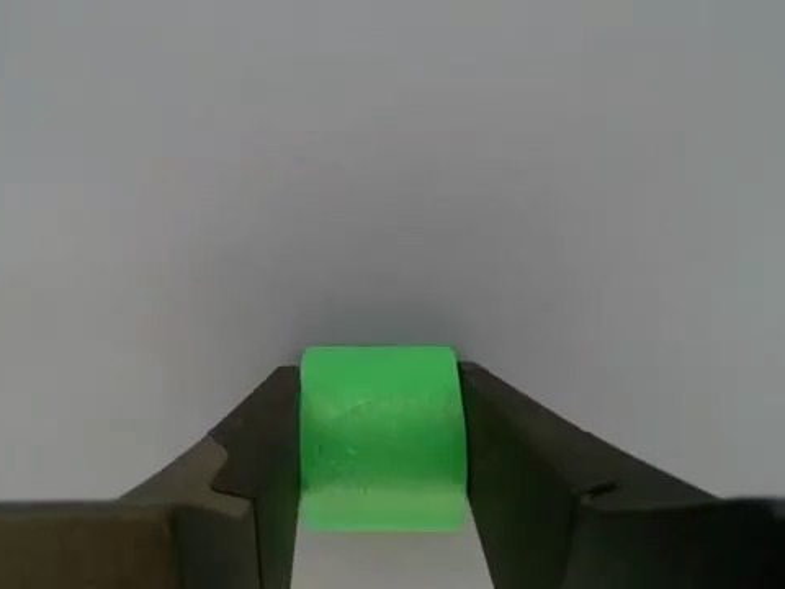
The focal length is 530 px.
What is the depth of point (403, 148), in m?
0.111
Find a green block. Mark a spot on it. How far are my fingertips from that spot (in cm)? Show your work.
Where the fingertips would meet: at (372, 392), depth ≈ 11.0 cm
Green block: at (381, 409), depth ≈ 9.5 cm
Forward = object depth - fingertip depth = 9.5 - 11.0 = -1.5 cm
Right of the fingertips ≈ 0.0 cm
Down from the fingertips ≈ 0.1 cm
Distance = √(forward² + right² + down²) = √((-1.5)² + 0.0² + 0.1²) = 1.5 cm
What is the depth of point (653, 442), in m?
0.126
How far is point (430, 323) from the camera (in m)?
0.121
